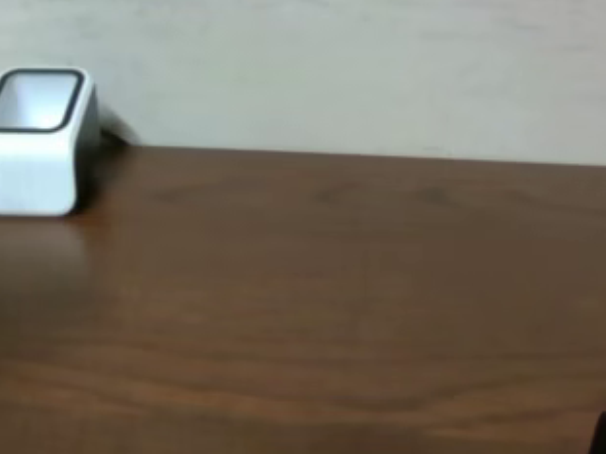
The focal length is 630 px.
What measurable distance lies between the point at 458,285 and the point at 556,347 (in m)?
0.075

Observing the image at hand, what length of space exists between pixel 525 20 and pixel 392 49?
0.110 metres

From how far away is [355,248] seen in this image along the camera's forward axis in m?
0.460

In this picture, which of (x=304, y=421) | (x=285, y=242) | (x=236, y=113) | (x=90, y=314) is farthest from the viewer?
(x=236, y=113)

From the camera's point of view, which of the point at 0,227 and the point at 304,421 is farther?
the point at 0,227

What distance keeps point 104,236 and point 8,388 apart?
0.158 meters

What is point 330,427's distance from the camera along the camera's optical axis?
31.3 cm

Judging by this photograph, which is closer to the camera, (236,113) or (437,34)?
(437,34)

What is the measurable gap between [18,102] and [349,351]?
0.330 meters

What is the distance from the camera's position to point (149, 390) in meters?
0.329

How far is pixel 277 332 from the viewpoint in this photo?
37.5 centimetres

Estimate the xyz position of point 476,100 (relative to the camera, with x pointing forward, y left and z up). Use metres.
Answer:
(0.579, -0.153, 0.113)

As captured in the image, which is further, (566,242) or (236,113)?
(236,113)

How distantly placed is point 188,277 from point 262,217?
3.81 inches

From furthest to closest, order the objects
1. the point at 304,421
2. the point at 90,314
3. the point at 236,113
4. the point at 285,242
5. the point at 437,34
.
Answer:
the point at 236,113 → the point at 437,34 → the point at 285,242 → the point at 90,314 → the point at 304,421

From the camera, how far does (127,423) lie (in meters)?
0.309

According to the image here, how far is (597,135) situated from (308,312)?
0.354 metres

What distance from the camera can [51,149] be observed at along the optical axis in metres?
0.457

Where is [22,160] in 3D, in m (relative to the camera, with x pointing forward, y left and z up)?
(0.458, 0.209, 0.049)

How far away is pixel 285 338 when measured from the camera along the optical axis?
1.220 feet

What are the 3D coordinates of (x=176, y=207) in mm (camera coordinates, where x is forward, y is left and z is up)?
(503, 102, 15)

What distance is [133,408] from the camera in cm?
31.8

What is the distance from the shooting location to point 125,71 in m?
0.577
